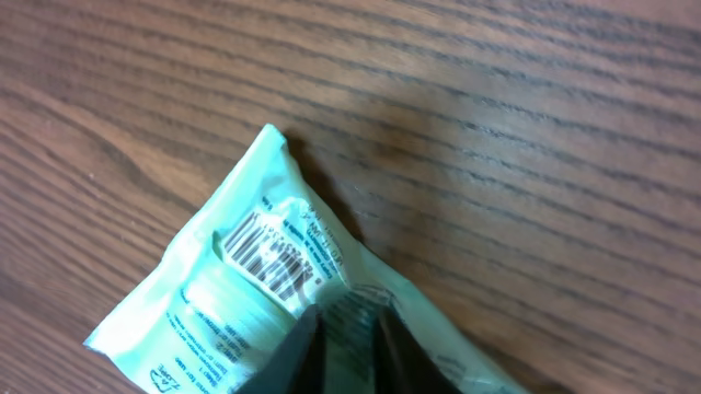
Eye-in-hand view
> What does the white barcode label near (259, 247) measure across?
0.014 meters.
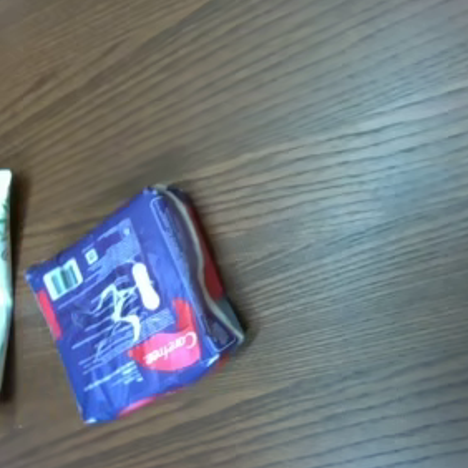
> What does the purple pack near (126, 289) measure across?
0.124 meters.
